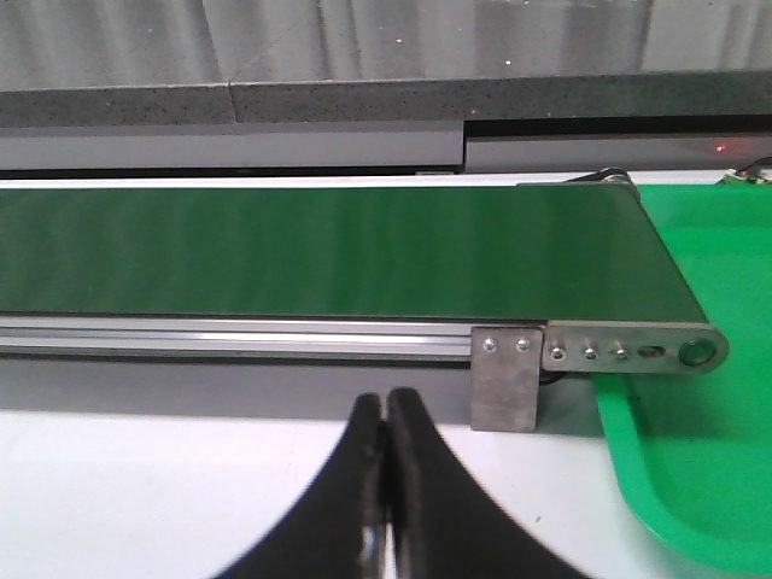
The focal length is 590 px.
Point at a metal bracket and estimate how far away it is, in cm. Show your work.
Position in the image: (504, 352)
Endpoints: (472, 379), (538, 379)
Size in the image = 538 - 472 = 66 px
True size ≈ 3.3 cm
Distance from the camera = focal length × true size / size in the image = 590 × 3.3 / 66 = 29.5 cm
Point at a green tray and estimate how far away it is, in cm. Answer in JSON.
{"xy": [690, 440], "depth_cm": 29.9}
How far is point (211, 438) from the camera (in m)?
0.328
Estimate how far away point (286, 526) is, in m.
0.072
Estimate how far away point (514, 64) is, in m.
0.572
